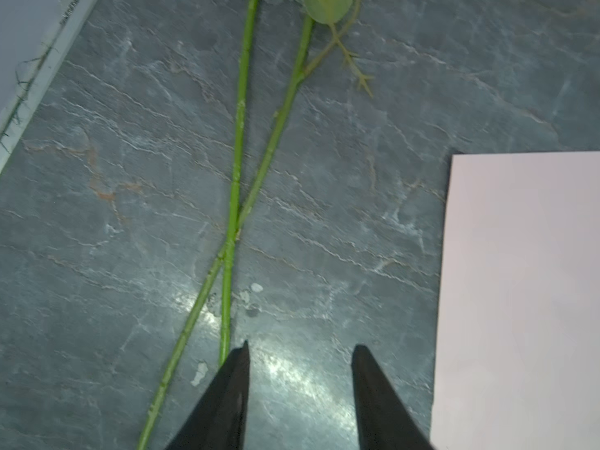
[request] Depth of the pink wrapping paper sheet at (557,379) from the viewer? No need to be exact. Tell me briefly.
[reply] About 0.19 metres.
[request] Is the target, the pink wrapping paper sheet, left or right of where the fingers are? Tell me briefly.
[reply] Confirmed: right.
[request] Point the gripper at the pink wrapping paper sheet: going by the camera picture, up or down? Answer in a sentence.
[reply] Shift down.
